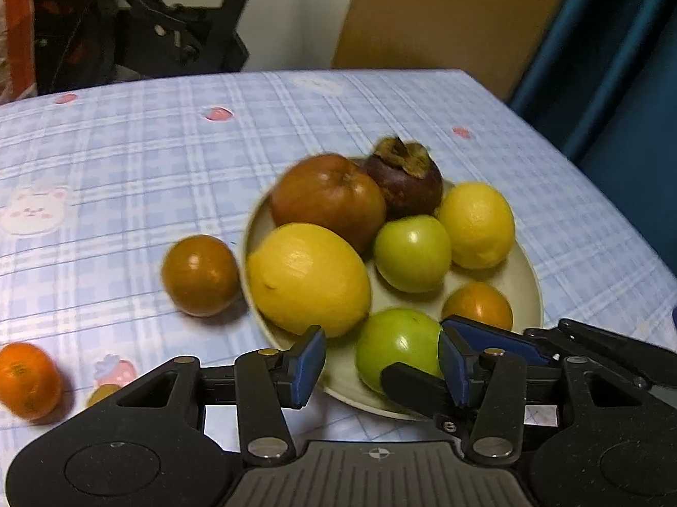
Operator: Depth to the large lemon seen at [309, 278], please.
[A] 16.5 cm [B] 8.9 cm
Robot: A
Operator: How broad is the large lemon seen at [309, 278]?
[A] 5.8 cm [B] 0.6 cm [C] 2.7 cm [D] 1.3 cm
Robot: A
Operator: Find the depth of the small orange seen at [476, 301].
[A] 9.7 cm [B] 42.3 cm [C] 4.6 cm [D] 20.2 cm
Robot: D
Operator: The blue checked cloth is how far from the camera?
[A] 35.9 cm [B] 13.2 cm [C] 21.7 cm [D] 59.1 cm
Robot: C
